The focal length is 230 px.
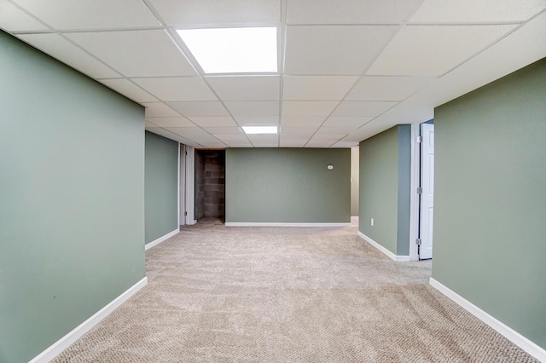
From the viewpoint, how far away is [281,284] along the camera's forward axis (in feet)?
9.36

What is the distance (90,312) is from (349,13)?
2.98 metres

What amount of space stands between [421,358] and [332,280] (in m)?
1.33

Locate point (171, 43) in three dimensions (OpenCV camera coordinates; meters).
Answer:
(-0.66, -0.90, 1.48)

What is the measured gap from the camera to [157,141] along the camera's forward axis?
4.59 m

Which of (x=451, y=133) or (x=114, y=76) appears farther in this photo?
(x=451, y=133)

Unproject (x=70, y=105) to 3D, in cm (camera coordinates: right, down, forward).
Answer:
(-163, -62, 183)

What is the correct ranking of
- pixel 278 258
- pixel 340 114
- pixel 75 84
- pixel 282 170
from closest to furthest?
1. pixel 75 84
2. pixel 340 114
3. pixel 278 258
4. pixel 282 170

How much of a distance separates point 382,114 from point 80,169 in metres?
3.39

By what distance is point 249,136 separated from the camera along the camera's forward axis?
4719 millimetres

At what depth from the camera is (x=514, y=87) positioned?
184 centimetres

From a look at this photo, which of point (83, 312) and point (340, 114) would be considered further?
point (340, 114)

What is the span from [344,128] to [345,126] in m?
0.13

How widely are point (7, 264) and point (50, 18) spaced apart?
4.92ft

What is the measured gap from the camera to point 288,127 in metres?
3.82

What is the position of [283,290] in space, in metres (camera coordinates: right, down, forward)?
(0.13, 1.30, 2.68)

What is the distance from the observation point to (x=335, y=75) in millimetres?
1885

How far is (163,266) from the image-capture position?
340 cm

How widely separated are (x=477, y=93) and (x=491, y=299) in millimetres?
1915

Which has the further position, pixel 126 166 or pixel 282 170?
pixel 282 170

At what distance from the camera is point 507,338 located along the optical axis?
73.4 inches

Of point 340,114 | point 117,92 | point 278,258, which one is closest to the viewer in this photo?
point 117,92

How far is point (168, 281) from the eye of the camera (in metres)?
2.89
